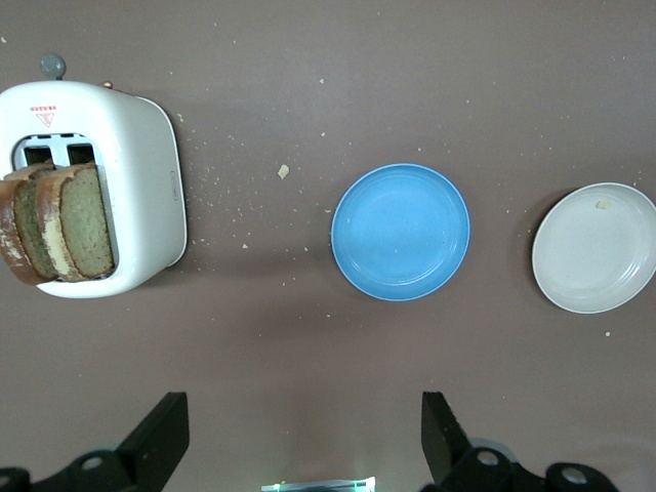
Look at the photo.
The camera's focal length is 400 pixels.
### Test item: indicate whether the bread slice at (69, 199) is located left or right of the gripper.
Left

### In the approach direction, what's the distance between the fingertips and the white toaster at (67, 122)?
237 mm

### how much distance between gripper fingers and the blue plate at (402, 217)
445 mm

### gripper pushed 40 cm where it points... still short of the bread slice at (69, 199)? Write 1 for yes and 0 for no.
0

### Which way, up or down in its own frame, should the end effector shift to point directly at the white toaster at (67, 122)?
Up

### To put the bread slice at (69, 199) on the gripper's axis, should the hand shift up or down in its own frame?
Up

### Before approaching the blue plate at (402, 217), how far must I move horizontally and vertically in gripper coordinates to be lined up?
Right 113 mm, up 73 mm

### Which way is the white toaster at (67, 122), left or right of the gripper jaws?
Left

